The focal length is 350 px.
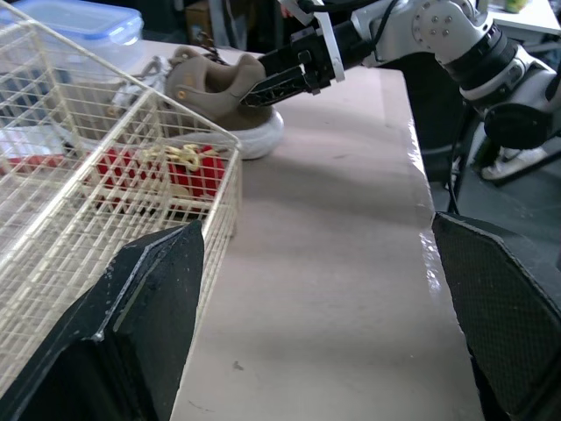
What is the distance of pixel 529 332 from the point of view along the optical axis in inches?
2.41

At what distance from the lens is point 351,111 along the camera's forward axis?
1.718ft

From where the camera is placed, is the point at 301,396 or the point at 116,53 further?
the point at 116,53

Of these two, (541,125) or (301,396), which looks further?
(541,125)

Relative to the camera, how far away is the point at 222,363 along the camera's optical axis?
247 mm

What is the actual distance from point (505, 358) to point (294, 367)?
20.3 cm

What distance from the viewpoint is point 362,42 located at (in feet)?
1.093

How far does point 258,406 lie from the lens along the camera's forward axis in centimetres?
22.9

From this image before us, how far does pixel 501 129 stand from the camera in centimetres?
35.0

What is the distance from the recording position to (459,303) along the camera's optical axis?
86 mm

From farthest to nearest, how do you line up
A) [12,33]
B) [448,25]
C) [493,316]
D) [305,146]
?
1. [305,146]
2. [448,25]
3. [12,33]
4. [493,316]

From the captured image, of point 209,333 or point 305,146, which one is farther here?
point 305,146

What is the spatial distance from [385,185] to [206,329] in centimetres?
25.7

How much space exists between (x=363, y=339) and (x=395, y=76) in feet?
1.665

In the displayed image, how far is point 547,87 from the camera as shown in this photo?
319 mm

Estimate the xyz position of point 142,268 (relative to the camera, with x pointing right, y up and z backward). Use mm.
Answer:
(-28, -12, -67)

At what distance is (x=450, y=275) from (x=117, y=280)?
81 millimetres

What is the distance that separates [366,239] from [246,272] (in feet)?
0.405

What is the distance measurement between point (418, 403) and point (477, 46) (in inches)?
12.15

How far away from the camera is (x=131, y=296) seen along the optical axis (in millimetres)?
61

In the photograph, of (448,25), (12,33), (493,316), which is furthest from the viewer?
(448,25)

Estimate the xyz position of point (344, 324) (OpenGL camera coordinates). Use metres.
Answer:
(0.048, -0.093, -0.276)

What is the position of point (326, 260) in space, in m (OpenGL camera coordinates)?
(0.040, -0.048, -0.322)
